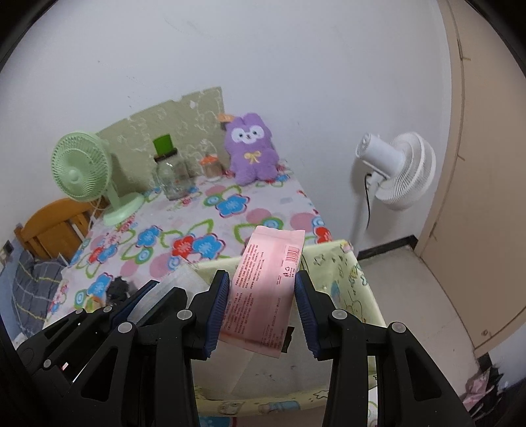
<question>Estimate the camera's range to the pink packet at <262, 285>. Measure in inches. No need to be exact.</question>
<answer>4 inches.</answer>
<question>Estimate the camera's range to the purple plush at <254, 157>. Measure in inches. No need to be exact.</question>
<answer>20 inches.</answer>
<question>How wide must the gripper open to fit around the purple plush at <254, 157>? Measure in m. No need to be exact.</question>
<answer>0.12 metres.</answer>
